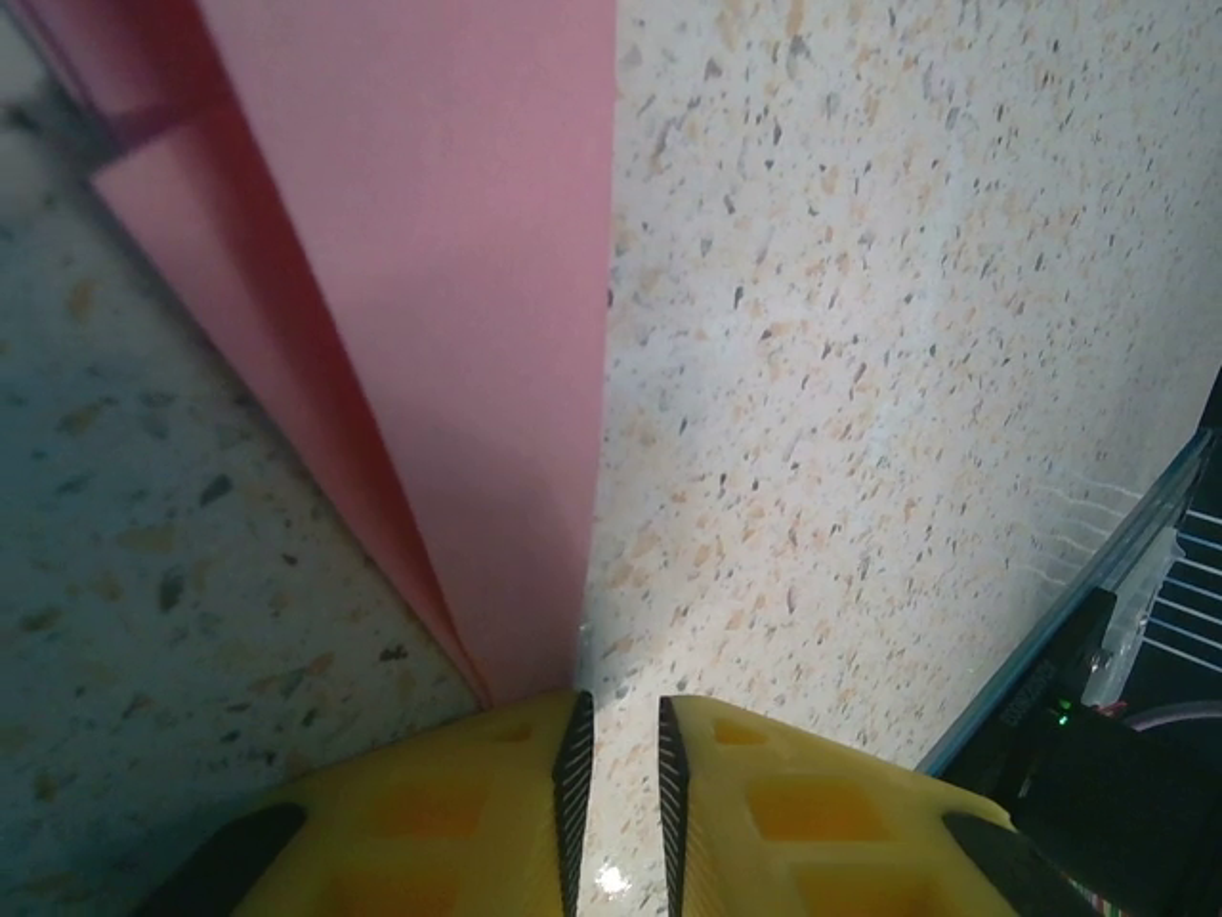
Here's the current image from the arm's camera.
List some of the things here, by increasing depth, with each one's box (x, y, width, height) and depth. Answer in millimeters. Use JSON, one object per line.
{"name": "pink folded paper", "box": [42, 0, 571, 701], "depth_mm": 58}
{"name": "black electronic device", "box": [1010, 705, 212, 212], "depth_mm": 259}

